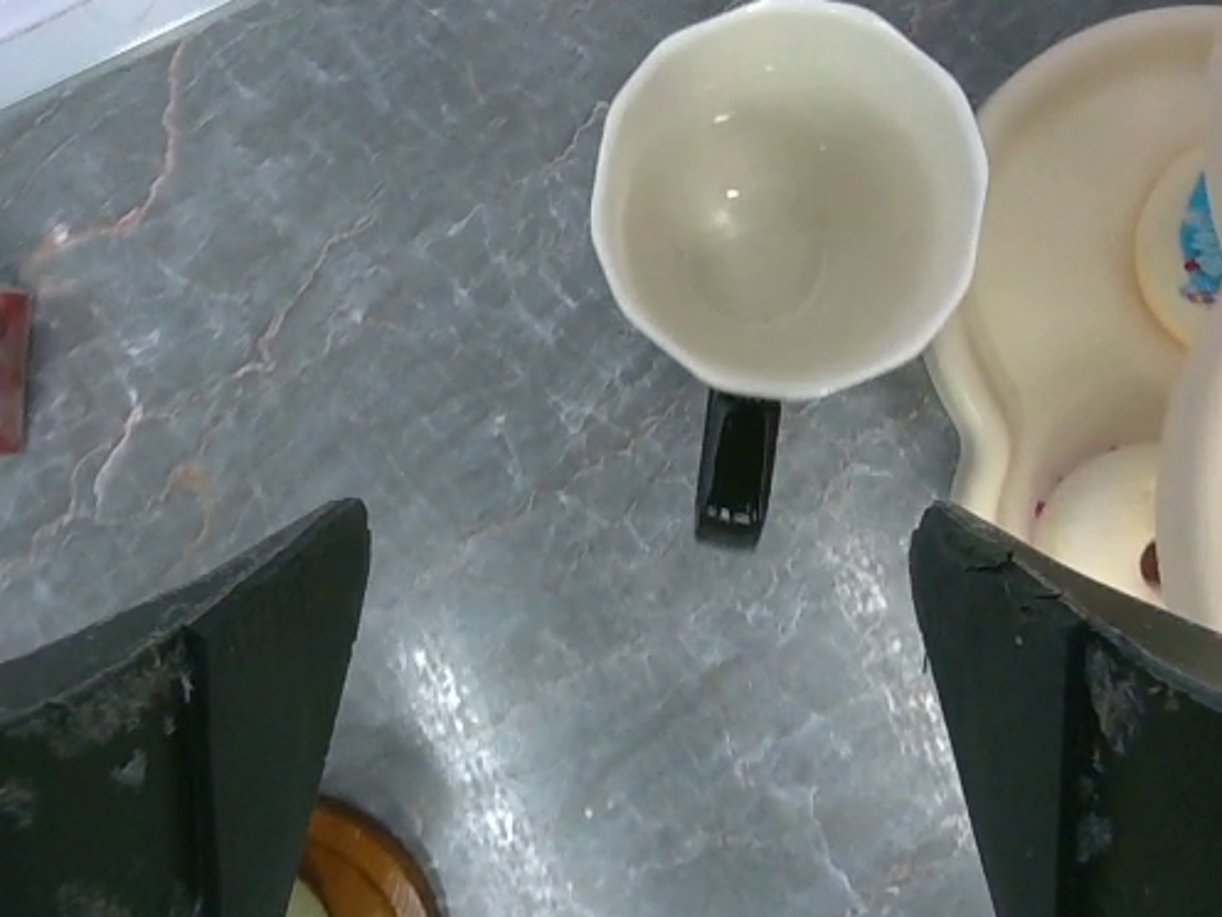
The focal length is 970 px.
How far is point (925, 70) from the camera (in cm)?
20.1
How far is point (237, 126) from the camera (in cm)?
32.0
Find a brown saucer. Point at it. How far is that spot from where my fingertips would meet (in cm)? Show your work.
Where the fingertips would meet: pixel (634, 524), depth ≈ 14.9 cm
Brown saucer: pixel (375, 893), depth ≈ 31.2 cm
Ahead = object depth − fingertip depth = 31.2 − 14.9 = 16.3 cm
Right of the fingertips ≈ -8.7 cm
Down from the fingertips ≈ 14.0 cm
Straight-line distance = √(ahead² + right² + down²) = √(16.3² + (-8.7)² + 14.0²) = 23.2 cm
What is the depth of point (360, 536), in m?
0.152
